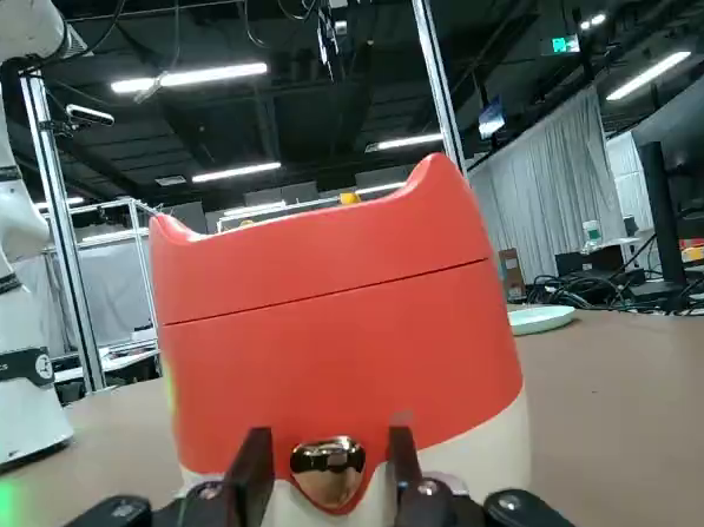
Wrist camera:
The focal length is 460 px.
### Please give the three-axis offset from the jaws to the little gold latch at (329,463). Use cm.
Move the gripper 0.1 cm to the left, 0.4 cm down and 0.6 cm back.

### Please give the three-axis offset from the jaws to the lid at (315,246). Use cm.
Move the gripper 0.6 cm to the left, 6.7 cm up and 1.1 cm forward.

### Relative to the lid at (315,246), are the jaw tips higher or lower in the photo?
The jaw tips are lower in the photo.

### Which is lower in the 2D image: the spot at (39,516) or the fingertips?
The spot at (39,516) is lower in the 2D image.

